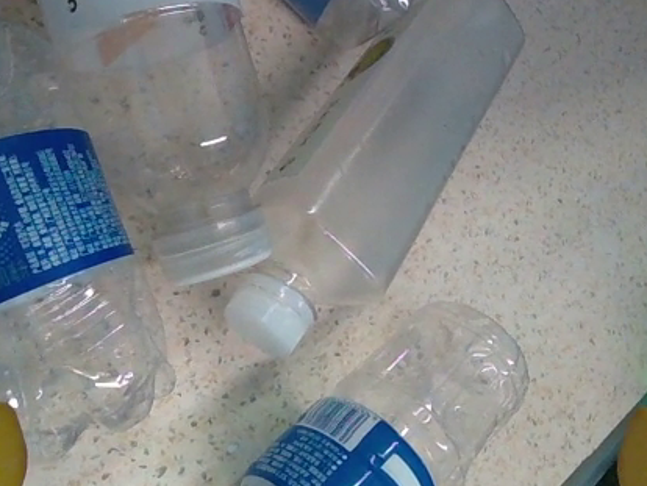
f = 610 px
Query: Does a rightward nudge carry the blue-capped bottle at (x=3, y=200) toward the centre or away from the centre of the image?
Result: toward the centre
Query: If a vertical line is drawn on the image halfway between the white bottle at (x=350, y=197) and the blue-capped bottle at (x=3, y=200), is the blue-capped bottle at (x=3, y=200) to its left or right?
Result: left
